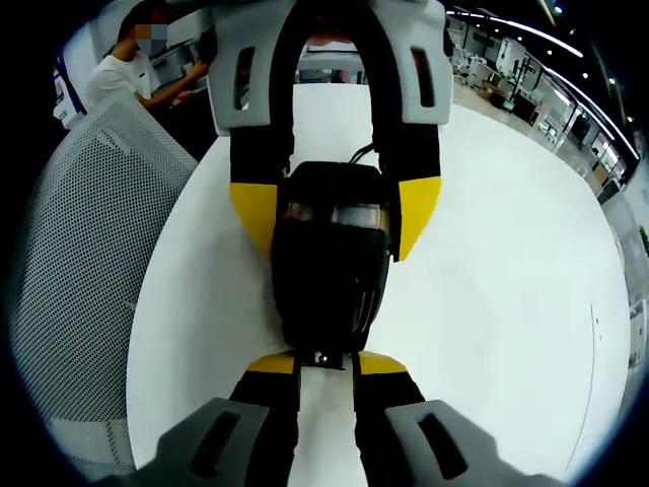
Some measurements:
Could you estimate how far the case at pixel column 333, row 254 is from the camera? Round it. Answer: Around 0.07 metres
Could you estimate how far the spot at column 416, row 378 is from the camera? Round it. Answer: Around 0.11 metres
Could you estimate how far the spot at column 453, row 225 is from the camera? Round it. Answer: Around 0.17 metres
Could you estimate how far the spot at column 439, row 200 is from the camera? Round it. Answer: Around 0.18 metres
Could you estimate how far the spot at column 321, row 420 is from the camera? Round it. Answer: Around 0.10 metres
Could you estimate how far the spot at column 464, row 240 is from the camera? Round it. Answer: Around 0.16 metres
